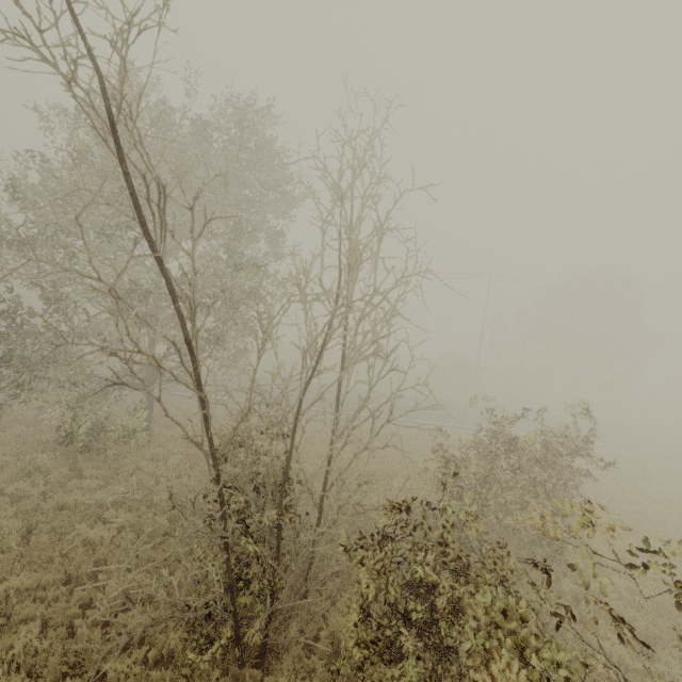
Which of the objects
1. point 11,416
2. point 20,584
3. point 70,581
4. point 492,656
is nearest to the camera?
point 492,656

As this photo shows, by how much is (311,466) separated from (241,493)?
7.54 metres

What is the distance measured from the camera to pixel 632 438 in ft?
81.9

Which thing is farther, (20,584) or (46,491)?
(46,491)

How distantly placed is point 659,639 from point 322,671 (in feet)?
26.7

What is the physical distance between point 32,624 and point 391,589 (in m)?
7.18

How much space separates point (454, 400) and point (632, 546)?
27.5 meters

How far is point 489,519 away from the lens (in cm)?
1019

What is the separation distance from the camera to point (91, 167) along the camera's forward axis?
384 inches

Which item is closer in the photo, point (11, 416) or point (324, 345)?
point (324, 345)

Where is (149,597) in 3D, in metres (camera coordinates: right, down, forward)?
(-4.27, 5.72, 7.61)

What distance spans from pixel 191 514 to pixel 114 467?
4159mm

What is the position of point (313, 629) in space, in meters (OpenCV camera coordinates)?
(-0.59, 6.26, 7.41)

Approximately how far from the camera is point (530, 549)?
10648 millimetres

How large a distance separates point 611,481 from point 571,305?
2683cm

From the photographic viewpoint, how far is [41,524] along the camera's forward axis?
907cm

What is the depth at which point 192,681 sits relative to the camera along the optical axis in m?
5.97

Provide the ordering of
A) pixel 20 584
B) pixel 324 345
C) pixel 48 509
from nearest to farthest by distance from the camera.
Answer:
pixel 324 345, pixel 20 584, pixel 48 509

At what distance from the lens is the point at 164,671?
20.6 feet

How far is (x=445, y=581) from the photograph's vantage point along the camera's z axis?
4.39 meters

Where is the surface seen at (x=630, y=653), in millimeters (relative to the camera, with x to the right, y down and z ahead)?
(6496, 7022, 7656)

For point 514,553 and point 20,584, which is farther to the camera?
point 514,553

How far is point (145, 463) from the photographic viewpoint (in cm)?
1222
